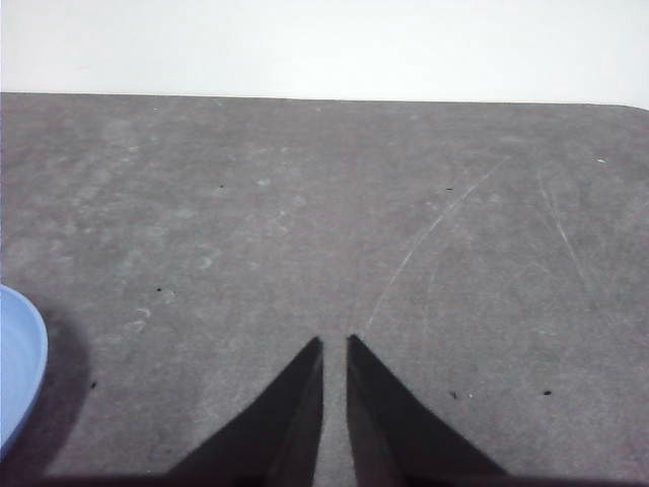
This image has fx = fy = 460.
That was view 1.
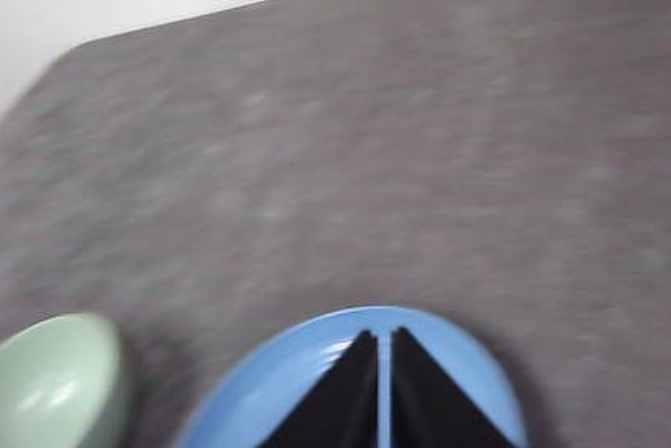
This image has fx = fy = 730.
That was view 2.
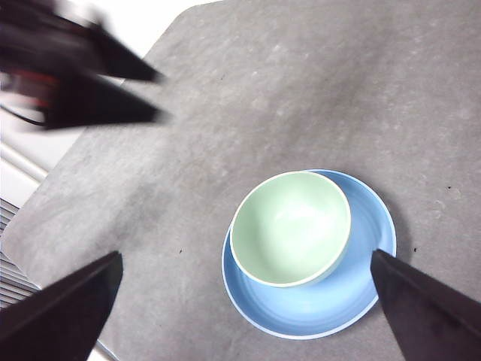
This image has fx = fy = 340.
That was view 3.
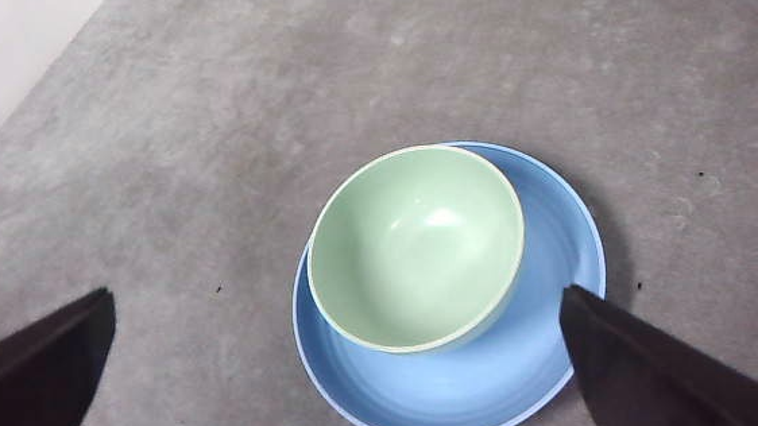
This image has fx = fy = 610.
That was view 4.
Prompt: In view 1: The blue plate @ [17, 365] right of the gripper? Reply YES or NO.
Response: NO.

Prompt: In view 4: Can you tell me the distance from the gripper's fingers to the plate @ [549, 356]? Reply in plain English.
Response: The distance from the fingertips to the plate @ [549, 356] is 10.4 inches.

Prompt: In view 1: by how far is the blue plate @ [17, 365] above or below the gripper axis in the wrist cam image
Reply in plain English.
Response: The vertical component of the blue plate @ [17, 365]'s offset from the gripper axis, in the wrist image, is 3.2 inches down.

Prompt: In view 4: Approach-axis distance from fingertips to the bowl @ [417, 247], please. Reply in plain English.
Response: The gripper's remaining advance to be level with the bowl @ [417, 247] is 10.4 inches.

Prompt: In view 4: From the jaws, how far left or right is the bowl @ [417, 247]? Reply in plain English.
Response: Centering the tool tip on the bowl @ [417, 247] calls for a sideways translation of 2.2 inches right.

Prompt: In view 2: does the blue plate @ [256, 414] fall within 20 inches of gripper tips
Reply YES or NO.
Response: YES.

